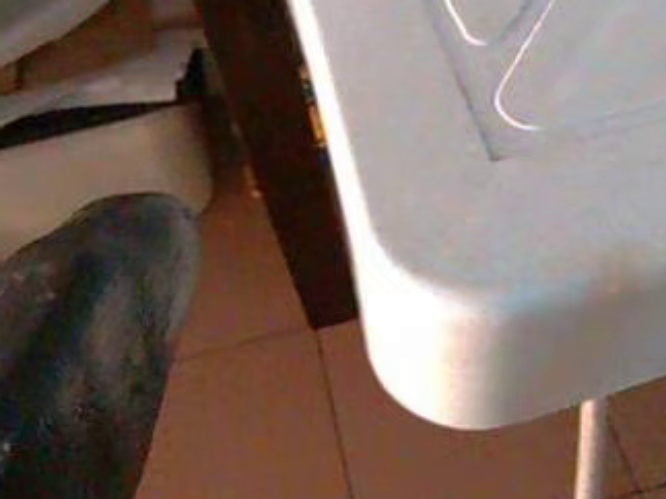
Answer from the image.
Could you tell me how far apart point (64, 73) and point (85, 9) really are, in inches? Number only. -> 3.2
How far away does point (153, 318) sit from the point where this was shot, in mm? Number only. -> 89
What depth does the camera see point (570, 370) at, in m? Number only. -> 0.145
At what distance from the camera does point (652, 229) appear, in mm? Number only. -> 136
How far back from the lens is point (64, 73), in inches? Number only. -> 34.5
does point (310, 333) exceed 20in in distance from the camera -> yes
